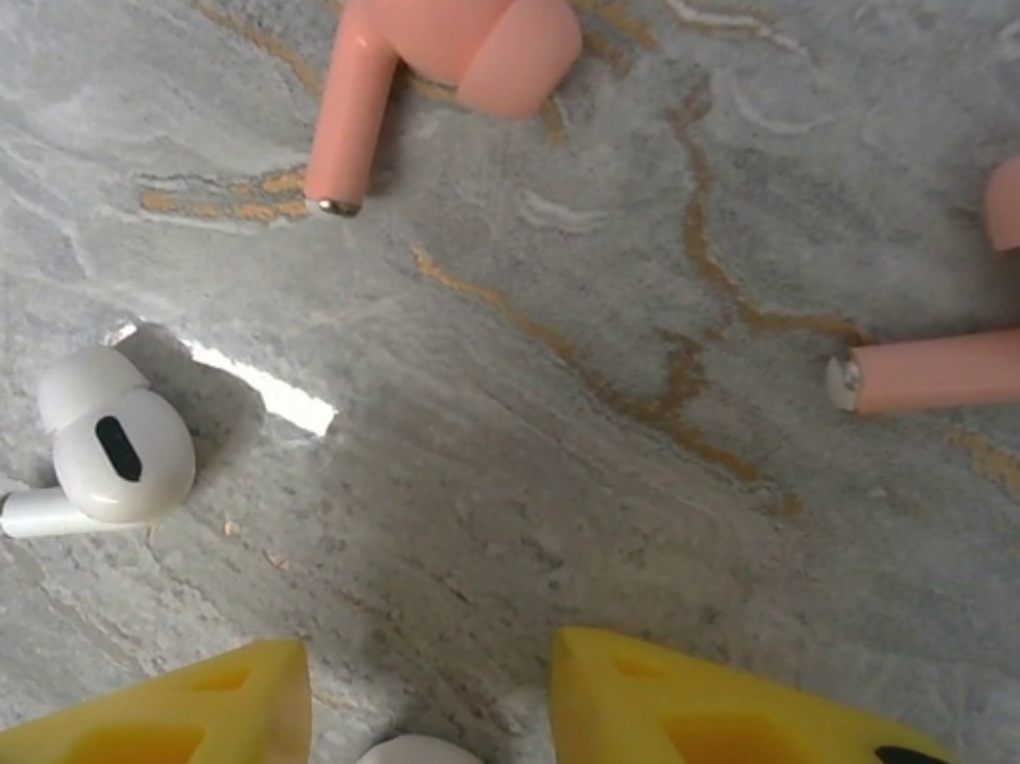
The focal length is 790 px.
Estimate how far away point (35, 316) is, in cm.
10.1
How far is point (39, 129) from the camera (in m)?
0.093
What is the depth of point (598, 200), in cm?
7.8
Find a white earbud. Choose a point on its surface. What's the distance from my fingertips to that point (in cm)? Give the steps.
Where the fingertips would meet: pixel (430, 670), depth ≈ 9.3 cm
White earbud: pixel (121, 443), depth ≈ 8.7 cm
Ahead = object depth − fingertip depth = 8.7 − 9.3 = -0.6 cm
Right of the fingertips ≈ -3.4 cm
Down from the fingertips ≈ -2.8 cm
Total distance = √(ahead² + right² + down²) = √((-0.6)² + (-3.4)² + (-2.8)²) = 4.4 cm
